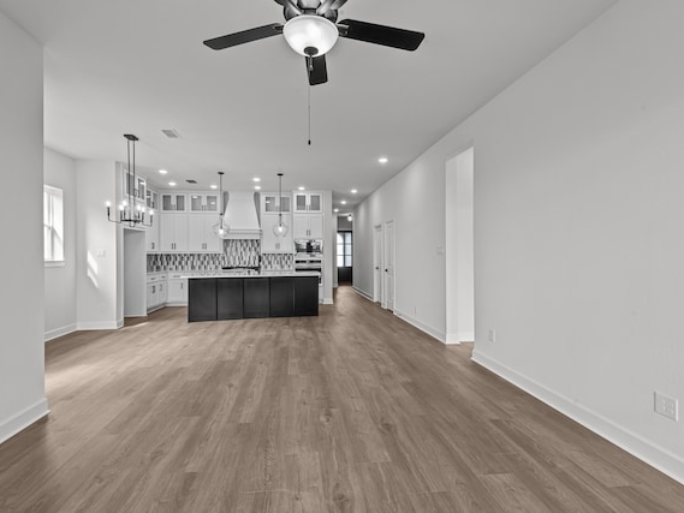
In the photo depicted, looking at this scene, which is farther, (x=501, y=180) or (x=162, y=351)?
(x=162, y=351)

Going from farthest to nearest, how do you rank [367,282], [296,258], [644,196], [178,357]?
[367,282]
[296,258]
[178,357]
[644,196]

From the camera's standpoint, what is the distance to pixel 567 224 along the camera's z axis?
9.95ft

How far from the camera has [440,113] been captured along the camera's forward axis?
4.47 meters

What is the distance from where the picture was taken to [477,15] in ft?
8.62

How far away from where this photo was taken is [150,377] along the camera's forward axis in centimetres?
387

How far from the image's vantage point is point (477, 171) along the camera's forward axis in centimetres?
448

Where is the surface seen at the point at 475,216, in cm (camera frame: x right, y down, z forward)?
(164, -49, 455)

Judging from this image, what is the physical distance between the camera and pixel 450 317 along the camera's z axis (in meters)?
5.37

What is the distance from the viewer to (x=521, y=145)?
363 centimetres

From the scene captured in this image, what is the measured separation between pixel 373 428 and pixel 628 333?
73.8 inches

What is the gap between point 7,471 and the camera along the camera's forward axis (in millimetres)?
2136

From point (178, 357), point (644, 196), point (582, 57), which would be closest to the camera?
point (644, 196)

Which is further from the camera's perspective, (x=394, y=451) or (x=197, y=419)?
(x=197, y=419)

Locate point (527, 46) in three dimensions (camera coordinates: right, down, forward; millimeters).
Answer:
(1514, -1726, 3042)

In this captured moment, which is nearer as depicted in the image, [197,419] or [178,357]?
[197,419]

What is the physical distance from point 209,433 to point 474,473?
1811mm

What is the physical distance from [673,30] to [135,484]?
407cm

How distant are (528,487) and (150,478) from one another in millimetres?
2132

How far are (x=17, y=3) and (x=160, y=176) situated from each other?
543 centimetres

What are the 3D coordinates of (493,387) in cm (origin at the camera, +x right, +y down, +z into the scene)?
(148, 129, 363)

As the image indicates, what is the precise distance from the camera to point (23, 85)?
270 cm

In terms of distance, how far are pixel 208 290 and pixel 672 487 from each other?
6.91m
